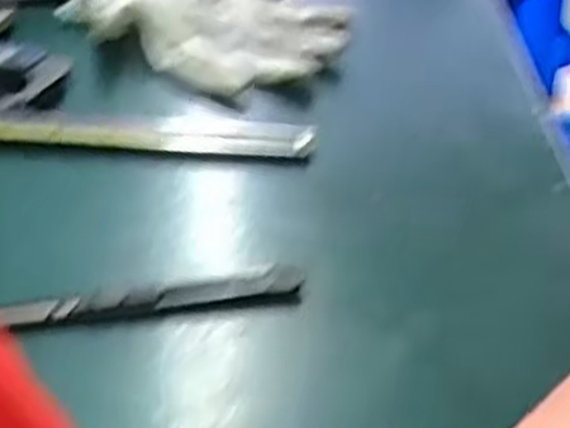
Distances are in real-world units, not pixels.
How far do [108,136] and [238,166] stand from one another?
62mm

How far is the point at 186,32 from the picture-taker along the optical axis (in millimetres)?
499

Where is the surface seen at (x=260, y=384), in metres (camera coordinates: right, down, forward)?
(-0.009, 0.060, 0.348)

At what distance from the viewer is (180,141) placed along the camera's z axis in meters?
0.451

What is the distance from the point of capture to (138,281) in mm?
482

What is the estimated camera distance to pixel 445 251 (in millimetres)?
412

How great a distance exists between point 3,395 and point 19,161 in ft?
0.683

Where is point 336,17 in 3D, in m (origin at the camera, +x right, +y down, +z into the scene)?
(0.027, -0.104, 0.512)

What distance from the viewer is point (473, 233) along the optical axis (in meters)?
0.418

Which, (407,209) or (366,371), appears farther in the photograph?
(407,209)

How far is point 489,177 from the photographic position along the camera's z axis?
0.436 metres

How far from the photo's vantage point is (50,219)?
469mm

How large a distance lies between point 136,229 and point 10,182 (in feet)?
0.211

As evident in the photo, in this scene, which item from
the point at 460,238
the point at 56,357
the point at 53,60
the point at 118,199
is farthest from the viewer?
the point at 53,60

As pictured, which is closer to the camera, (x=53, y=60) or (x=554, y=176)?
(x=554, y=176)

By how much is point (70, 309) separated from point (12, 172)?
11.8 centimetres

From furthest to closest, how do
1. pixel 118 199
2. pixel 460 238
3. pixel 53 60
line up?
pixel 53 60, pixel 118 199, pixel 460 238

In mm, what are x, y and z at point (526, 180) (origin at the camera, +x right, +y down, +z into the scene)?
(105, -15, 435)

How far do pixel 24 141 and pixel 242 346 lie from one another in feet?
0.517

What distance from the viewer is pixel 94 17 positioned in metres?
0.493

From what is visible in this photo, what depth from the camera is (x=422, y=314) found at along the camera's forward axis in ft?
1.251

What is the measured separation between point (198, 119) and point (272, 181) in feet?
0.169

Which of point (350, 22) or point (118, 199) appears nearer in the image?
point (118, 199)
